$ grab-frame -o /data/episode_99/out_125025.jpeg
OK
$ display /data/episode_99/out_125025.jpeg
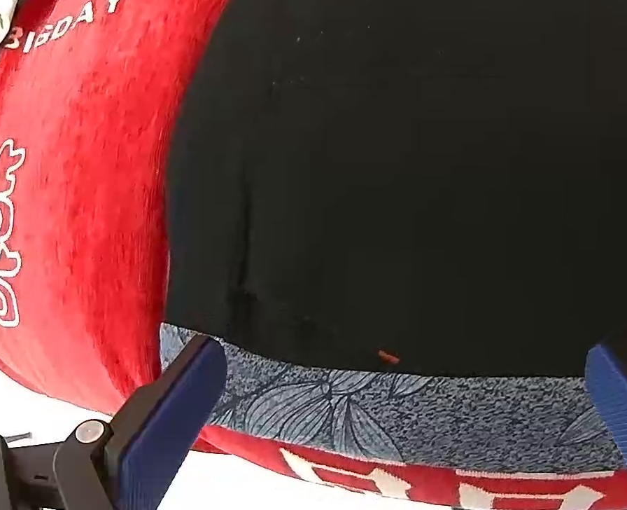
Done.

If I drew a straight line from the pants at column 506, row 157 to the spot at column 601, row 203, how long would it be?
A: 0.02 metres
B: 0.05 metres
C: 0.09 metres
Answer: B
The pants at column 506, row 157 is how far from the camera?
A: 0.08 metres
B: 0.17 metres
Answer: B
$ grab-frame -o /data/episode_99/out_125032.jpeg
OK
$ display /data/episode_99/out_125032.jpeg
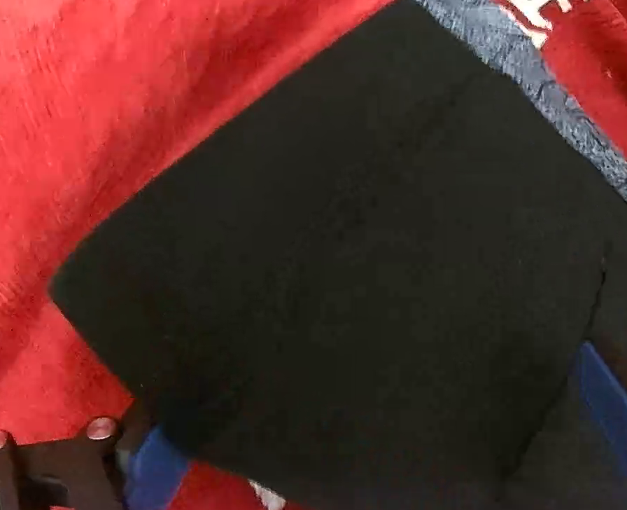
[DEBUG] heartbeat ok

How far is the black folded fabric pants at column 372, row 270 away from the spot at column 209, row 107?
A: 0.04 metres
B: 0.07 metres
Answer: B
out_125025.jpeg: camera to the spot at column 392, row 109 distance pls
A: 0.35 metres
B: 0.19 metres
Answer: B
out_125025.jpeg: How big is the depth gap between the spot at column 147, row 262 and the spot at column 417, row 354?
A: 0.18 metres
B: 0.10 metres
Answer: B
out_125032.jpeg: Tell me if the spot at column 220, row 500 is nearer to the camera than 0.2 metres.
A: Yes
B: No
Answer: A
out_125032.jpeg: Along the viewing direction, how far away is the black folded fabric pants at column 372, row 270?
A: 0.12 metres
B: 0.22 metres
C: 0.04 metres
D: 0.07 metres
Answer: A
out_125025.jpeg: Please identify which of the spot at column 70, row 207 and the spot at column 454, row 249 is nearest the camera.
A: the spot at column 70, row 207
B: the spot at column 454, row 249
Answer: B
